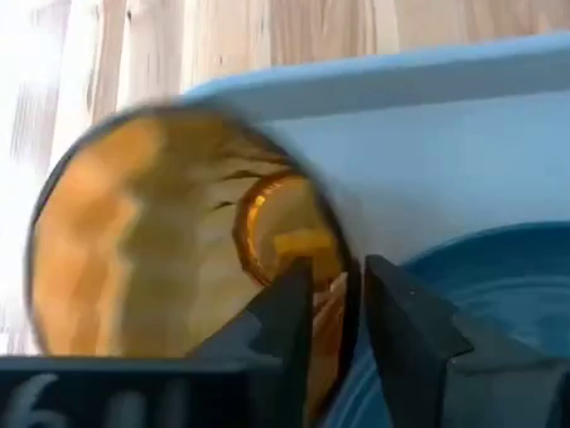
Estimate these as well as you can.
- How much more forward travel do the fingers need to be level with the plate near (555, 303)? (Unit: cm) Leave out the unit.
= 6
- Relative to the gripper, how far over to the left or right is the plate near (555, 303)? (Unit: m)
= right: 0.10
